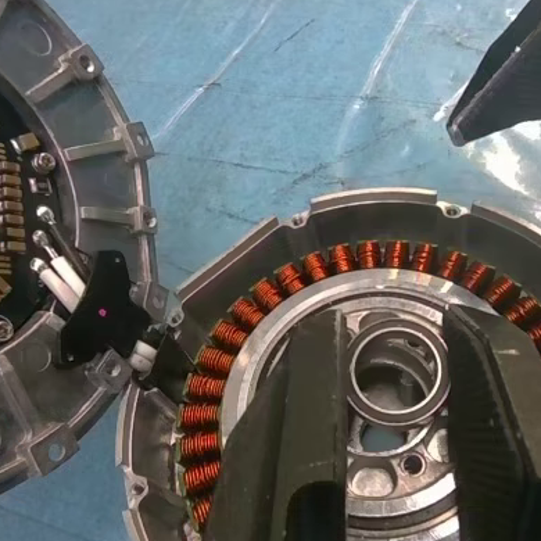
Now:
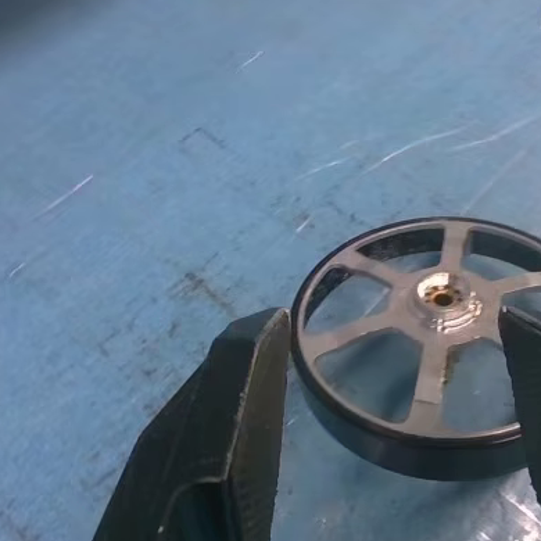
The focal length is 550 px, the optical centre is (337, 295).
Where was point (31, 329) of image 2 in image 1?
out of view
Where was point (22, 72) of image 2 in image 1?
out of view
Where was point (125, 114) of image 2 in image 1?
out of view
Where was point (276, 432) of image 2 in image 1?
on the gripper
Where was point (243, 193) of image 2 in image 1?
out of view
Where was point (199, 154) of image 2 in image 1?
out of view
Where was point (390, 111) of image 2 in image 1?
out of view
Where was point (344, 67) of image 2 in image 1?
out of view
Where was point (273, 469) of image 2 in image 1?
on the gripper
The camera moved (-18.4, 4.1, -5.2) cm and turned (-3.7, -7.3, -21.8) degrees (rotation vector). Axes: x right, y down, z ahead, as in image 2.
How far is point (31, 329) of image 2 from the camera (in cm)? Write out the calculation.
Match in image 1: out of view, so can't triangulate
Depth ~ 18.2 cm
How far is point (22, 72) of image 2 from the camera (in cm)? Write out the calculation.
Match in image 1: out of view, so can't triangulate
Depth ~ 25.4 cm
